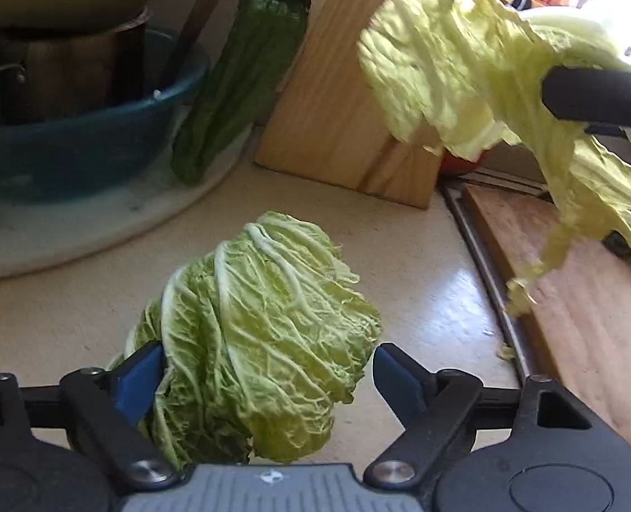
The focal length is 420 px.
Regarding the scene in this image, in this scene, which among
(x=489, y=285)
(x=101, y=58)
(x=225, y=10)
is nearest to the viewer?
(x=101, y=58)

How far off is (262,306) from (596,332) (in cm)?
27.6

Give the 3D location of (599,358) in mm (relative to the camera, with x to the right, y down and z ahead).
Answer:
(208, 74, 240)

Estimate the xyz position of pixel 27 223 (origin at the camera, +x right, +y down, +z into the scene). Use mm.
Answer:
(-189, -21, 223)

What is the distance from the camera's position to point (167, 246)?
0.257 metres

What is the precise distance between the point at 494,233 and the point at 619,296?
5.71 inches

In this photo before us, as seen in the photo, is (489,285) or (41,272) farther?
(489,285)

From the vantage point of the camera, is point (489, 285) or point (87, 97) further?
point (489, 285)

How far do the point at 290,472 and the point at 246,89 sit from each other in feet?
0.781

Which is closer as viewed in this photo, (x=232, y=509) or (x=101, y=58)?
(x=232, y=509)

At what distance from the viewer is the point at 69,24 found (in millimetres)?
174

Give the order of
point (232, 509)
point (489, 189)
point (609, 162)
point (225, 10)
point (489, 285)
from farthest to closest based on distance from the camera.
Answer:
point (489, 189), point (489, 285), point (225, 10), point (609, 162), point (232, 509)

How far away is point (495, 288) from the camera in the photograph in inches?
11.25

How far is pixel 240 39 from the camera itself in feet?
0.759

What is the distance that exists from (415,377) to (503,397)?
24mm

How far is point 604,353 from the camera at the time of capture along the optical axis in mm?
245

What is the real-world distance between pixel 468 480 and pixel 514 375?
21.8 cm

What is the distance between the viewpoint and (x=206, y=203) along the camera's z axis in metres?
0.293

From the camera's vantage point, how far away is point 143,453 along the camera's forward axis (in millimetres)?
62

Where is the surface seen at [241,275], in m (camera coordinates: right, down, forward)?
(-0.022, 0.006, 0.121)

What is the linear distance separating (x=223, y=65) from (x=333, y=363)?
201 mm

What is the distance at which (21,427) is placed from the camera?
0.060 metres

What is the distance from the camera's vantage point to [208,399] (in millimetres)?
107
